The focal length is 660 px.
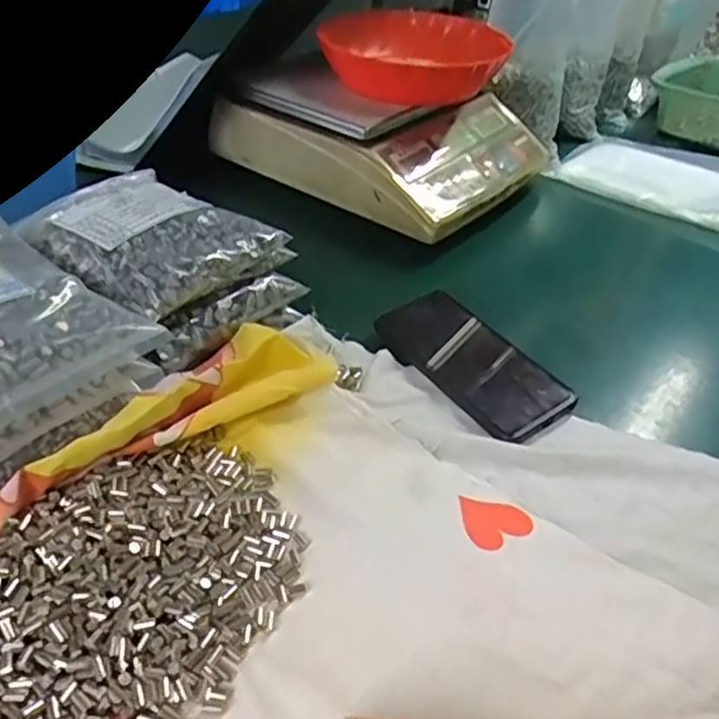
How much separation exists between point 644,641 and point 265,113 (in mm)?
599

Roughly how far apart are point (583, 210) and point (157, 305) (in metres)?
0.535

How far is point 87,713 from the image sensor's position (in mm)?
311

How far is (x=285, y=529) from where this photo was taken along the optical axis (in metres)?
0.401

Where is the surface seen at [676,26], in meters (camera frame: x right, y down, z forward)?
(0.460, -0.482, 0.952)

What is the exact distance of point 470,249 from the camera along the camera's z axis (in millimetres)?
647

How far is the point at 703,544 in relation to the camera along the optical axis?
414mm

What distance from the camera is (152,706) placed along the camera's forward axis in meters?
0.317

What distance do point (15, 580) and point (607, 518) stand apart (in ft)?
1.135

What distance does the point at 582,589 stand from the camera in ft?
1.247

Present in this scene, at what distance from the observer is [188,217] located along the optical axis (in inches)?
19.27

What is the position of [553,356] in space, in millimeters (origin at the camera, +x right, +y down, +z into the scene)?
(166, -3, 564)

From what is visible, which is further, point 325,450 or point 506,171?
point 506,171

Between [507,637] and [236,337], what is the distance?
10.73 inches

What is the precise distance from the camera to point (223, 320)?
48.4cm

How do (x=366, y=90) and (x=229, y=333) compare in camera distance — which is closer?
(x=229, y=333)

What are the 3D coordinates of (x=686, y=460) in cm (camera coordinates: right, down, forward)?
(22.9, 7.1, 46.1)

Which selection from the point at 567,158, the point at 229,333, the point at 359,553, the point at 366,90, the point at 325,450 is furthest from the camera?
the point at 567,158

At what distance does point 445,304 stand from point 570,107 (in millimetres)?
499

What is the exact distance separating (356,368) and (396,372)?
32mm

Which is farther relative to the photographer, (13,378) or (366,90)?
(366,90)

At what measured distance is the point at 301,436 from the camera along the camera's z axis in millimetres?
456

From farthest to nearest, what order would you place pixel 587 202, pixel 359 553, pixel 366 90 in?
pixel 587 202 → pixel 366 90 → pixel 359 553
